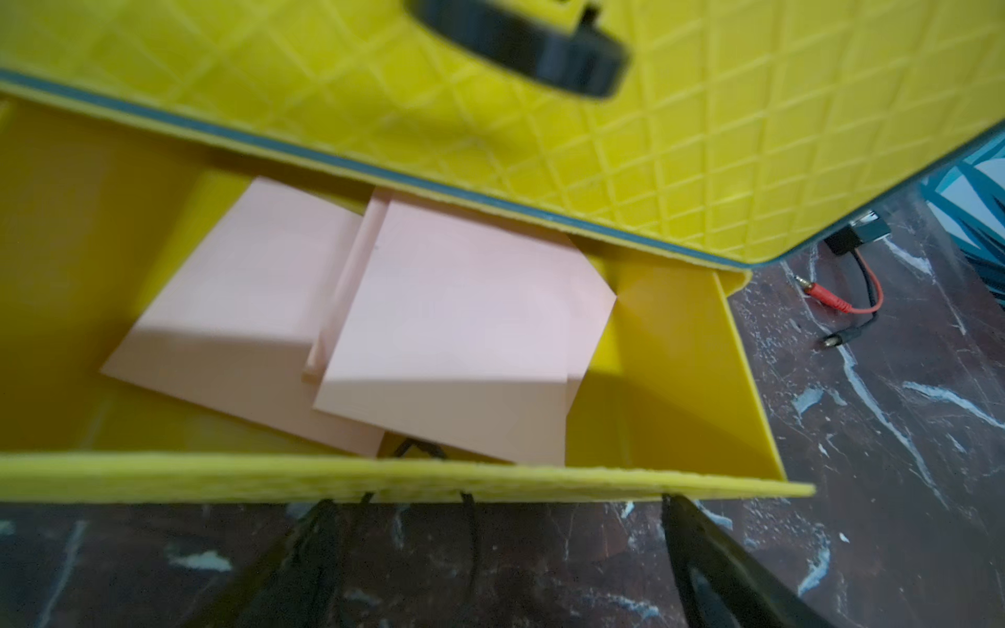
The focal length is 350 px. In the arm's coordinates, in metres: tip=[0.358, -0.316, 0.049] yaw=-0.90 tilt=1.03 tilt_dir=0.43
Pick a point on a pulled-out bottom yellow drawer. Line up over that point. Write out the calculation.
Pulled-out bottom yellow drawer: pixel (113, 197)
Going straight down, the gripper lands at: (467, 514)
Offset right in the picture ≈ -0.112 m
Offset up in the picture ≈ 0.070 m
Picture right, in the arm's axes = (cos(yaw), sin(yaw)) = (cos(-0.90), sin(-0.90)) = (0.622, -0.783)
Picture up, in the arm's axes = (-sin(yaw), cos(yaw)) = (0.783, 0.622)
Move = offset right × picture right + offset up × picture up = -0.112 × (0.622, -0.783) + 0.070 × (0.783, 0.622) = (-0.015, 0.131) m
Goal = tip + move = (0.358, -0.316) + (-0.015, 0.131) = (0.343, -0.185) m
Length of the move = √((-0.015)² + 0.131²) = 0.132 m
Lined up before the move (within 0.02 m)? 0.132 ≥ 0.02, so no
